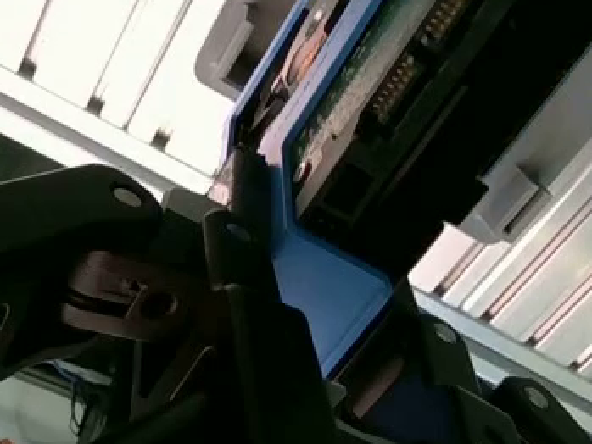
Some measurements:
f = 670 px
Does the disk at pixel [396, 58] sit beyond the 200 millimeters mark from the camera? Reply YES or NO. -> NO.
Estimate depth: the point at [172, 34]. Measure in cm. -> 36 centimeters.
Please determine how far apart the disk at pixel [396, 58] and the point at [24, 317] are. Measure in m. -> 0.07 meters.
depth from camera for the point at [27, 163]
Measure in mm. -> 1252 millimeters.
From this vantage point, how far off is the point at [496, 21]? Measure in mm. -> 110 millimeters.
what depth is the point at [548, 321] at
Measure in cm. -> 45 centimeters.
